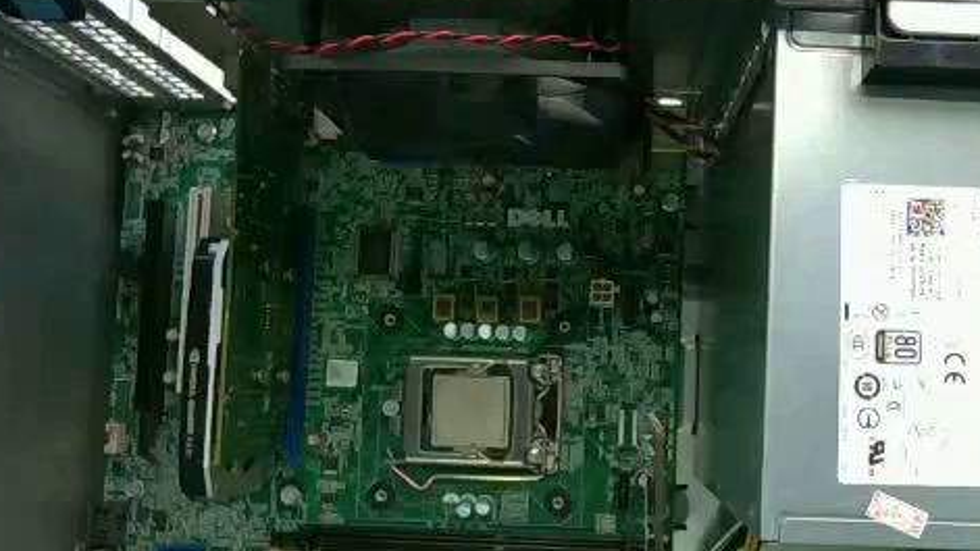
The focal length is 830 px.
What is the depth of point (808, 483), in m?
0.211
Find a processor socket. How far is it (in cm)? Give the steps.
Pixel: (475, 412)
Endpoints: (404, 414), (560, 414)
Apparent span = 560 - 404 = 156 px
Physical span ≈ 6.5 cm
Depth = focal length · physical span / apparent span = 830 · 6.5 / 156 = 34.6 cm
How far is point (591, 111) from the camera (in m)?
0.253
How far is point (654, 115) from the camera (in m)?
0.288
